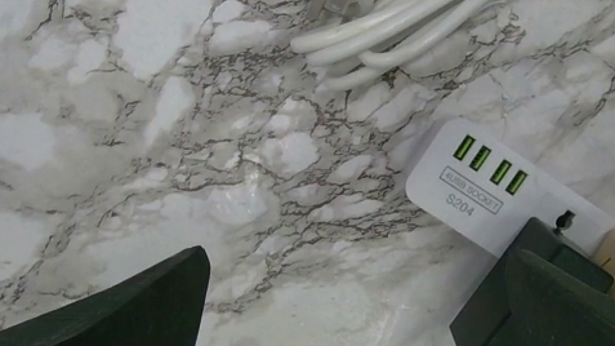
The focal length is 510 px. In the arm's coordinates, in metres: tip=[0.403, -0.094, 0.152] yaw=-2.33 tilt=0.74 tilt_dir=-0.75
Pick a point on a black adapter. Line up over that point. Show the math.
Black adapter: at (482, 327)
Going straight down, the gripper lands at: (369, 199)
Error right in the image ≈ 0.052 m
Error up in the image ≈ -0.049 m
Image right, in the arm's axes = (cos(yaw), sin(yaw)) = (cos(-2.33), sin(-2.33)) = (-0.688, -0.725)
Image up, in the arm's axes = (-sin(yaw), cos(yaw)) = (0.725, -0.688)
Move = error right · image right + error up · image up = 0.052 · (-0.688, -0.725) + (-0.049) · (0.725, -0.688) = (-0.071, -0.004) m
New position = tip + move = (0.403, -0.094) + (-0.071, -0.004) = (0.332, -0.098) m
Length of the move = √((-0.071)² + (-0.004)²) = 0.071 m
Lined up before the move (within 0.02 m)? 0.071 ≥ 0.02, so no
